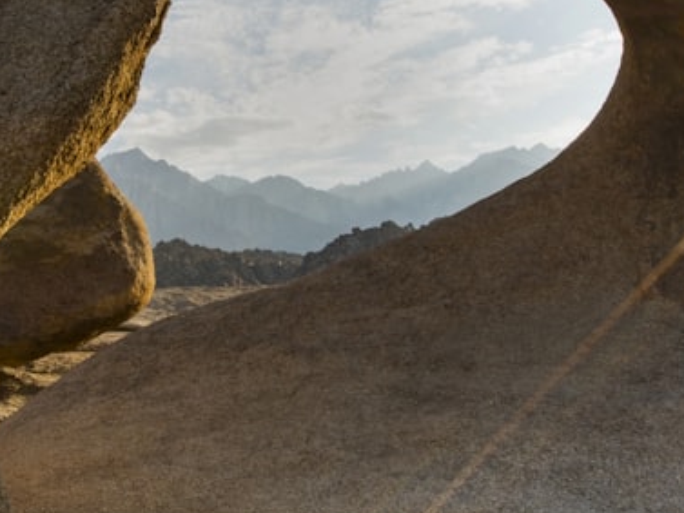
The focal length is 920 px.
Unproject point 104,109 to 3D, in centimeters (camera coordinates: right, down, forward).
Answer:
(-83, -52, 313)

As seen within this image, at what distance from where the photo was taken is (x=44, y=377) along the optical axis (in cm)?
1088

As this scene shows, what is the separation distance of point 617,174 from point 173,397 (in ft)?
9.25

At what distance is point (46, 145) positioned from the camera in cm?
288

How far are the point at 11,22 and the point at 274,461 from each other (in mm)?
1919

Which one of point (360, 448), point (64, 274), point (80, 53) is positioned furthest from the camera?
point (64, 274)

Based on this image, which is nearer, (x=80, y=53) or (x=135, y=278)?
(x=80, y=53)

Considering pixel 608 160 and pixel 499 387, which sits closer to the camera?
pixel 499 387

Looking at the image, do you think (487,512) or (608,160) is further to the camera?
(608,160)

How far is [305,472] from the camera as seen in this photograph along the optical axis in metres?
3.52

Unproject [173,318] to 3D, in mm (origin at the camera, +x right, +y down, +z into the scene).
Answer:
(-1033, 361, 5627)

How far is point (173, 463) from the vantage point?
3.77 metres

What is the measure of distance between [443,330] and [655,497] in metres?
1.70

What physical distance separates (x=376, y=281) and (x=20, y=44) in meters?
2.74

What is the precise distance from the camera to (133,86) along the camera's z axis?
3.32 metres

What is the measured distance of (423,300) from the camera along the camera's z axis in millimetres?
5088

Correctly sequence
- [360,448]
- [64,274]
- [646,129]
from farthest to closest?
[64,274]
[646,129]
[360,448]

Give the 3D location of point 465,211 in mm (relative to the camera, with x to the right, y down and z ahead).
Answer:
(747, -291, 5612)

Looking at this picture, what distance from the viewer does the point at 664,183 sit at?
206 inches

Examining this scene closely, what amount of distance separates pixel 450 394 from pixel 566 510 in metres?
1.07

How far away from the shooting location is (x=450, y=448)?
11.8ft

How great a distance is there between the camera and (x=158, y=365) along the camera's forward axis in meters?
5.02

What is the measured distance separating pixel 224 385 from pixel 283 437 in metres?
0.78
